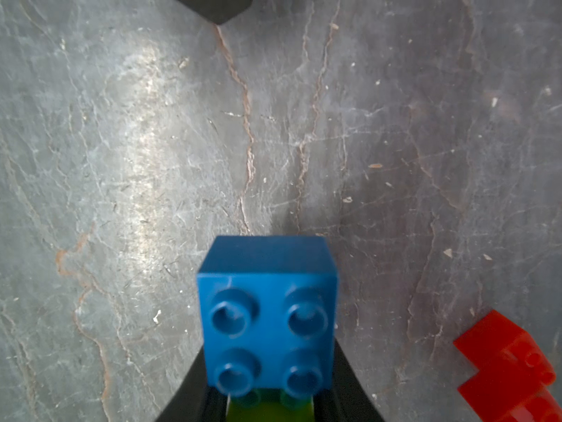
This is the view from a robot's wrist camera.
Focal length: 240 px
range to the spot at column 40, row 111 = 4.0 inches.
more distant of the spot at column 318, row 190 / the spot at column 219, row 260 = The spot at column 318, row 190.
measured depth of the spot at column 29, row 284 = 4.7 inches.
line length the spot at column 50, row 197 to the spot at column 318, row 190 = 5.3 inches.
